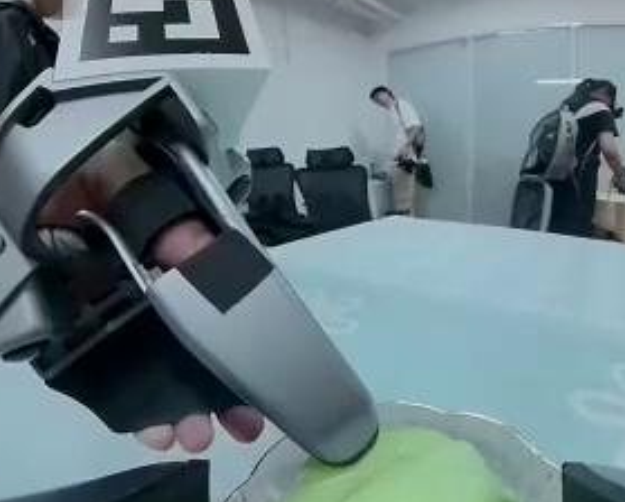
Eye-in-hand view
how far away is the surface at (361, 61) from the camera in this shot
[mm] 3798 mm
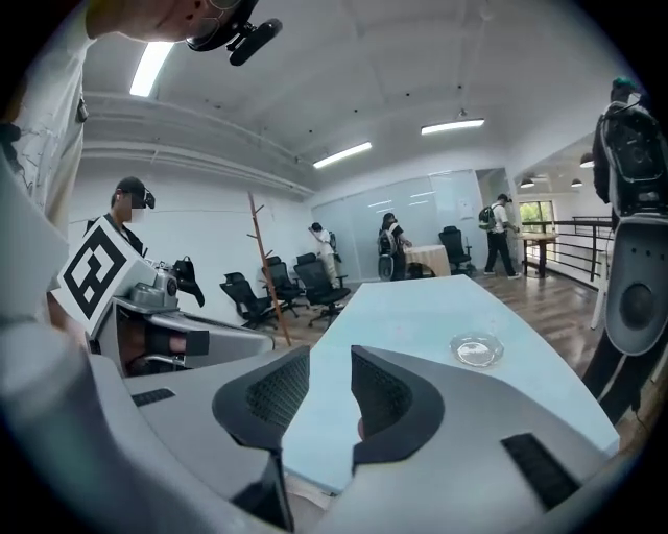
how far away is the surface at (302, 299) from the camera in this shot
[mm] 3490 mm
